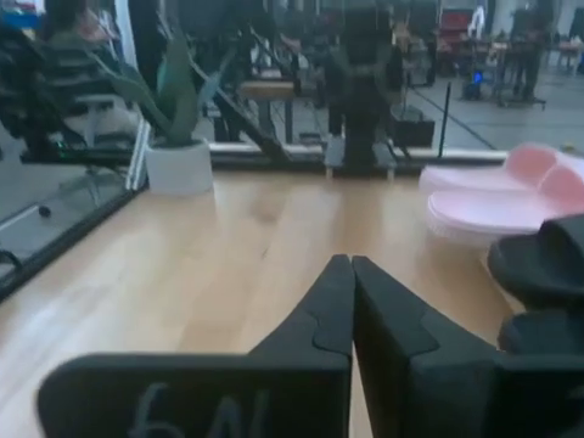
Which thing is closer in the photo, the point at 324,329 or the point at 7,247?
the point at 324,329

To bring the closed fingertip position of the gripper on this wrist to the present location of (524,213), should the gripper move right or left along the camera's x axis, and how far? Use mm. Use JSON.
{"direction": "right", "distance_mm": 220}

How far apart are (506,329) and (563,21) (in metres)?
4.642

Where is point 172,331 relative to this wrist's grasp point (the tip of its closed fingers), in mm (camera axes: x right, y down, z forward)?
(-118, 79, 238)

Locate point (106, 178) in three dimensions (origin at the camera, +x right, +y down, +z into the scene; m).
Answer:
(-0.320, -0.071, 0.701)

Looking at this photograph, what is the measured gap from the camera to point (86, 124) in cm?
78.3

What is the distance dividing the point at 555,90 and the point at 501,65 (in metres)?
0.583

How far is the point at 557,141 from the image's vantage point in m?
3.393

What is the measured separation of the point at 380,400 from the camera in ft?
0.249

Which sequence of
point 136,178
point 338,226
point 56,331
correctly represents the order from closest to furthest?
point 56,331
point 338,226
point 136,178

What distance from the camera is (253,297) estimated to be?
38.7 centimetres

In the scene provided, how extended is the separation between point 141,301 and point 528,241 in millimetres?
359

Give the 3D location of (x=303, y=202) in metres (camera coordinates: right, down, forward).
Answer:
(0.018, -0.024, 0.595)

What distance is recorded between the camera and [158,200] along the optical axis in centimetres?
61.5

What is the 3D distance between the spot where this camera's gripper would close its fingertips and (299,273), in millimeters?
319

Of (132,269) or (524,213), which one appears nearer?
(524,213)

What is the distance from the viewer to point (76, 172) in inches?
29.18

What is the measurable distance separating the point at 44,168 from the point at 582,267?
0.855 metres

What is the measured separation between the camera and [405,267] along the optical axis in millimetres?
431

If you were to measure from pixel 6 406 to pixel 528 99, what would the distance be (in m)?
4.696

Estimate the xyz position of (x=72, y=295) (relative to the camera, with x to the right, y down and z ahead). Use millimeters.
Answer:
(-215, 75, 400)

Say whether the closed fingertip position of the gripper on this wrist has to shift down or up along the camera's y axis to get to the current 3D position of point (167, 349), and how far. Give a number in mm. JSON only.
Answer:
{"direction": "down", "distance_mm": 88}

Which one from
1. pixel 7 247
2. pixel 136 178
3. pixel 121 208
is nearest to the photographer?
pixel 7 247

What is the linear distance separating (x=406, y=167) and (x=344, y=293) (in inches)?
25.37

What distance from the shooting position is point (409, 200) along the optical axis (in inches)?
23.54

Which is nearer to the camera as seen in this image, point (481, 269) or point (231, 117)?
point (481, 269)

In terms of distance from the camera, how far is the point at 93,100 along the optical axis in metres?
0.772
